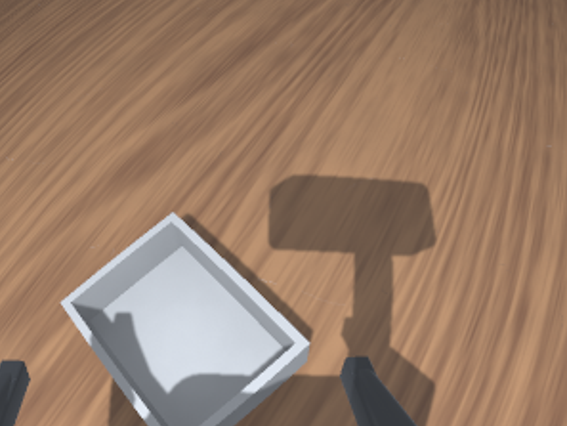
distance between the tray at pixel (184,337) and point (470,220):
18 centimeters
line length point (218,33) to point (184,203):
20 centimeters
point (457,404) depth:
18 centimeters
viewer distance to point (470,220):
24 centimeters
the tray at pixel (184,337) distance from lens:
20 centimeters
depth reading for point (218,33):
37 centimeters
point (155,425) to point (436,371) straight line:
13 centimeters
